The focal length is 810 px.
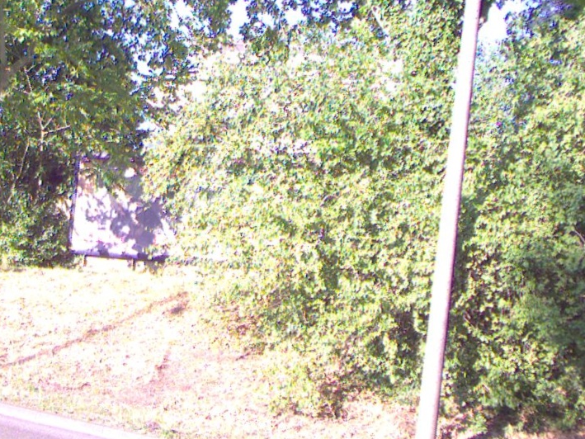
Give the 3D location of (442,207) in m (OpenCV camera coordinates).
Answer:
(1.78, -0.12, 10.88)

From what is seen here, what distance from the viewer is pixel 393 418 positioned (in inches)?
434

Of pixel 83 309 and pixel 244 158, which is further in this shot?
pixel 83 309

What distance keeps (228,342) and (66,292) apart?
4645 millimetres

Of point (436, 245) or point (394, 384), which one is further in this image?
point (394, 384)

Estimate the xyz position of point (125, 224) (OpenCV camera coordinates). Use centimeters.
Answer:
(-472, 10, 2285)

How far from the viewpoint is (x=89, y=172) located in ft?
67.4

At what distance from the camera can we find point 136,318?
15.3 m

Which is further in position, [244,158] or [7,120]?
[7,120]

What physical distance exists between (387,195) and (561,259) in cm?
220

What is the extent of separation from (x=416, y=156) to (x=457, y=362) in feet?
9.79

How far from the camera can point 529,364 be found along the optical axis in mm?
10586

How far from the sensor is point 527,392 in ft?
37.6

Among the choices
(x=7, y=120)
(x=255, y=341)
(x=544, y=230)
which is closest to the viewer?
(x=544, y=230)

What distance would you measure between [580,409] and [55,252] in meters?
16.1

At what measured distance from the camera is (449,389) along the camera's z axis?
416 inches

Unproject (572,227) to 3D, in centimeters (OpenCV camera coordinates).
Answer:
(315, 13, 1057)

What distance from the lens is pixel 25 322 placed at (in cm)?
1512

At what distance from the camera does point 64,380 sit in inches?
486

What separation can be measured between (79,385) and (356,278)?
174 inches

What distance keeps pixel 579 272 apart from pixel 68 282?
10.9 meters

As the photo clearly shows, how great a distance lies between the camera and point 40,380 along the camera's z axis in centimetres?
1211

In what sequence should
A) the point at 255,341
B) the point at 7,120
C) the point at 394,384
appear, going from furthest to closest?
1. the point at 7,120
2. the point at 255,341
3. the point at 394,384
